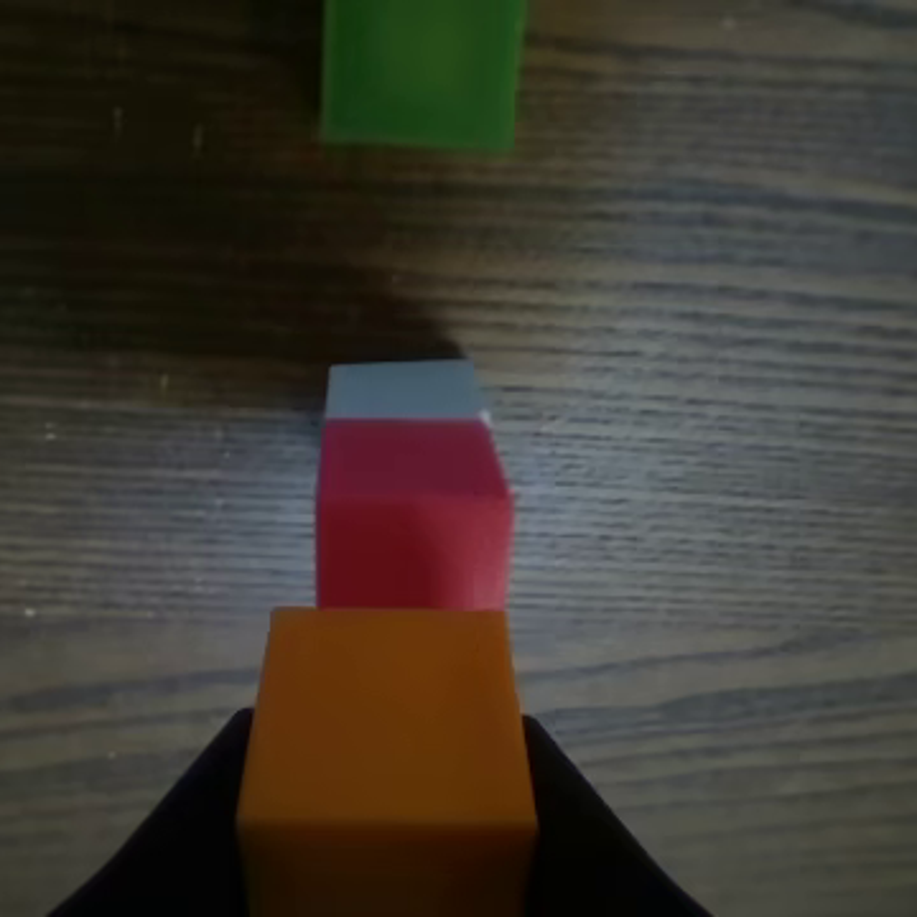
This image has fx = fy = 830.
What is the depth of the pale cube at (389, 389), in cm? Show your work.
Physical size ≈ 2.6 cm
Edges: (327, 389), (480, 389)
Size in pixels = 480 - 327 = 153 px
Distance from the camera = focal length × physical size / size in pixels = 830 × 2.6 / 153 = 14.1 cm
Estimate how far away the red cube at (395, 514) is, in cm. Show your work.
Physical size ≈ 2.6 cm
Edges: (317, 514), (510, 514)
Size in pixels = 510 - 317 = 193 px
Distance from the camera = focal length × physical size / size in pixels = 830 × 2.6 / 193 = 11.2 cm
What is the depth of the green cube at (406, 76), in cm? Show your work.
Physical size ≈ 2.5 cm
Edges: (322, 76), (518, 76)
Size in pixels = 518 - 322 = 196 px
Distance from the camera = focal length × physical size / size in pixels = 830 × 2.5 / 196 = 10.6 cm
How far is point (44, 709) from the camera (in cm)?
18.4
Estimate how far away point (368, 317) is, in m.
0.149
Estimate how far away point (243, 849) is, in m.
0.073
